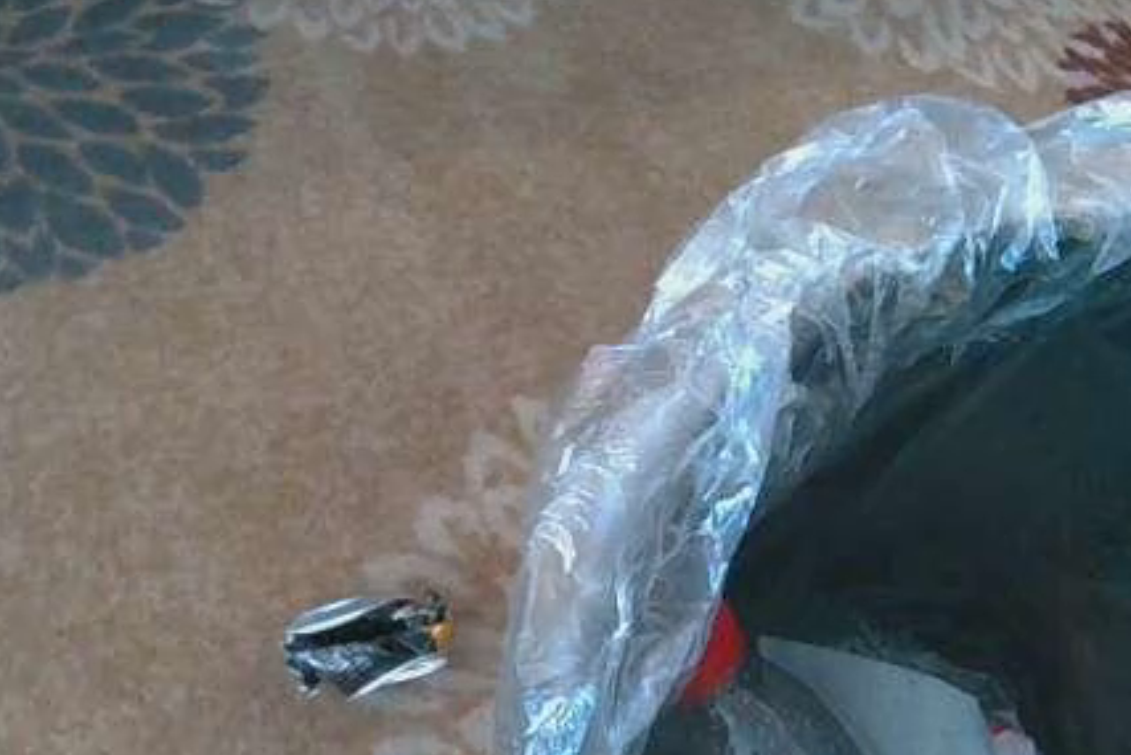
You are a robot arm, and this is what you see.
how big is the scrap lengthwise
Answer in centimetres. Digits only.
7.6
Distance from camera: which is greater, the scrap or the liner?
scrap
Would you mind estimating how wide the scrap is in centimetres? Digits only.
4.3
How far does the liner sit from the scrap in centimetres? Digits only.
33.6
